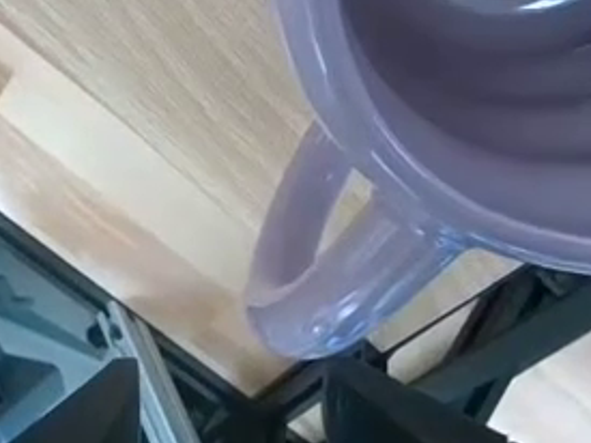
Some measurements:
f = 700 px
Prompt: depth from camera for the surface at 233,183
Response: ~14.5 inches

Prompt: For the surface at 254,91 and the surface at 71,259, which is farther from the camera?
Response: the surface at 71,259

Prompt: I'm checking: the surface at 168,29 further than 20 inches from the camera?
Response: nope

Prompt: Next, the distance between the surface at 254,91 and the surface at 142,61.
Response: ~2.2 inches

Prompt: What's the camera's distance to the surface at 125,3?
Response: ~12.9 inches

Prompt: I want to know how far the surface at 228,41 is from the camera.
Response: ~13.1 inches

